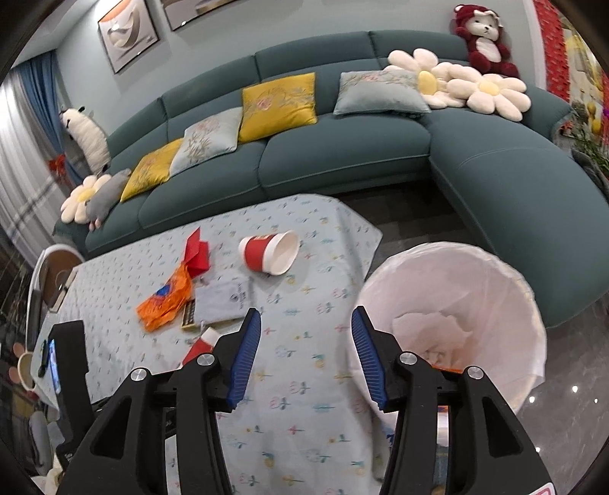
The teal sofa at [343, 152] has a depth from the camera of 31.4 inches.
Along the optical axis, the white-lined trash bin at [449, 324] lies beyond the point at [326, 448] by 6.8 inches.
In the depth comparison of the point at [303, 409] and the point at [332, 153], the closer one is the point at [303, 409].
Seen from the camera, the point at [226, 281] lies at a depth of 15.0 inches.
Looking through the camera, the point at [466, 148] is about 22.5 inches away.
